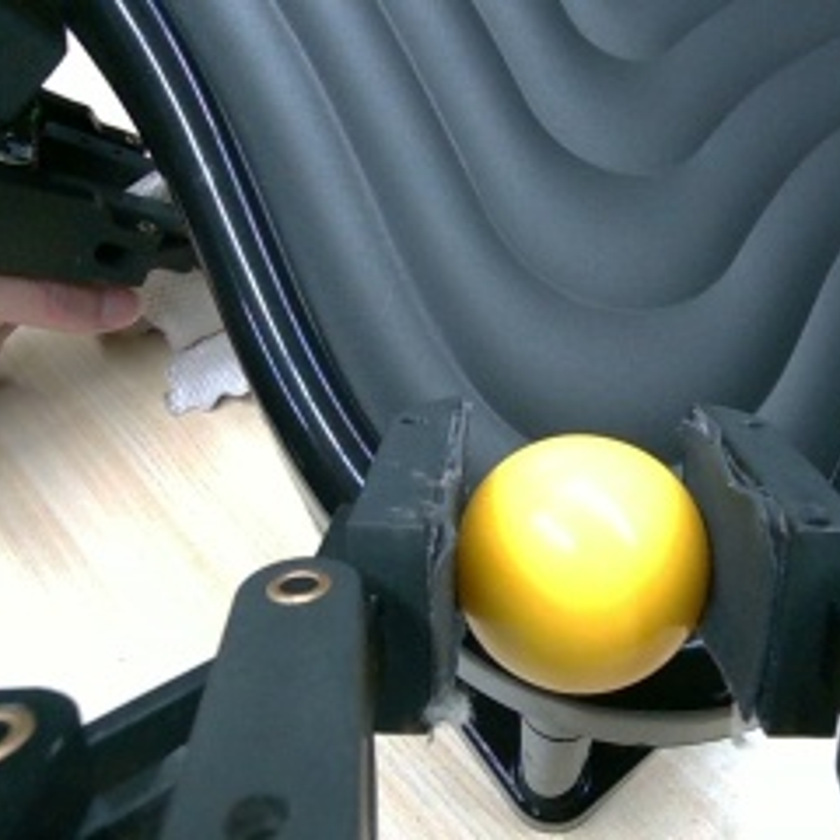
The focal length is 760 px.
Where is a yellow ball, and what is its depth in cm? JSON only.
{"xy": [582, 565], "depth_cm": 8.6}
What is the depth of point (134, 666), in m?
0.223
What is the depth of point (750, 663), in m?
0.080
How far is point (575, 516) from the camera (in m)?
0.088
